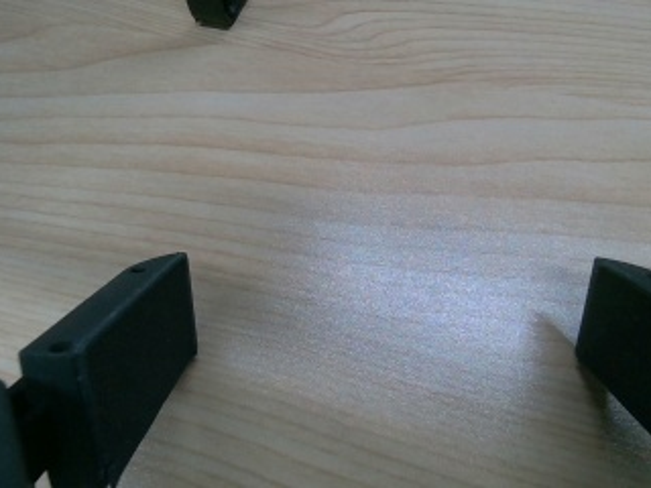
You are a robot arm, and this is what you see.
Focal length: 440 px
pixel (595, 76) z-depth (inches) = 6.4
pixel (509, 41) compared to pixel (550, 358), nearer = pixel (550, 358)
depth reading for pixel (257, 53) (inches) = 7.3
